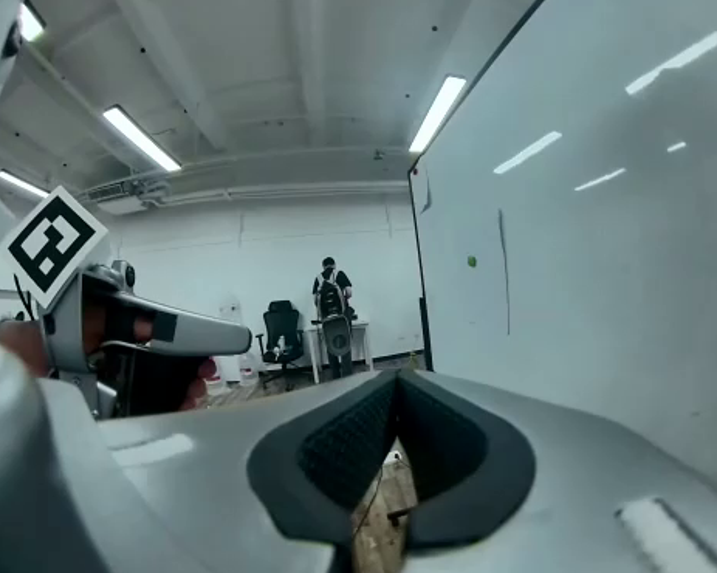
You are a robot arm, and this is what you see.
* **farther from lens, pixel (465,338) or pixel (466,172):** pixel (465,338)
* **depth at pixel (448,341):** 81.7 centimetres
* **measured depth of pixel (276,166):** 336.0 centimetres
